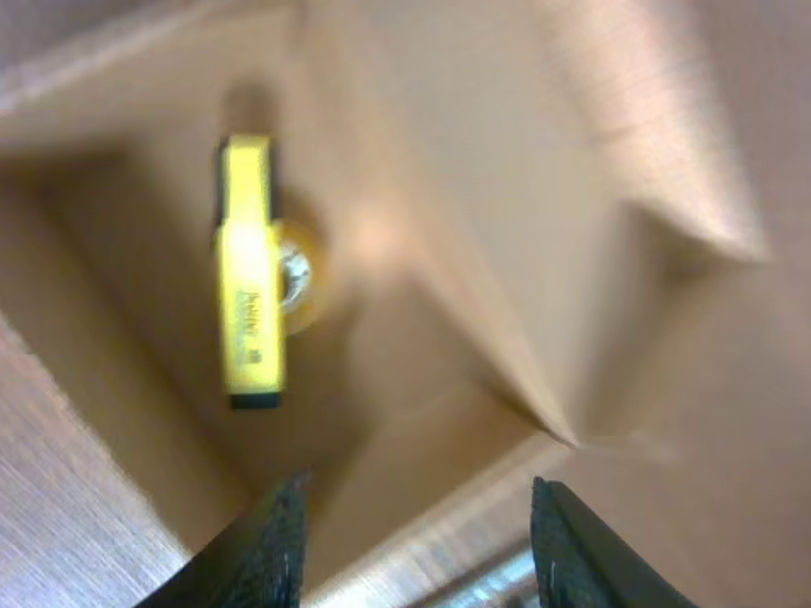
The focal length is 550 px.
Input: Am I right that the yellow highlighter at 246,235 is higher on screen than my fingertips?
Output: Yes
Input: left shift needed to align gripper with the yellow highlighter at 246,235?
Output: Yes
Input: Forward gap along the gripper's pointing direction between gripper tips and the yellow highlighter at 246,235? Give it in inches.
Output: 6.5 in
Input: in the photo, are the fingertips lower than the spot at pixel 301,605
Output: No
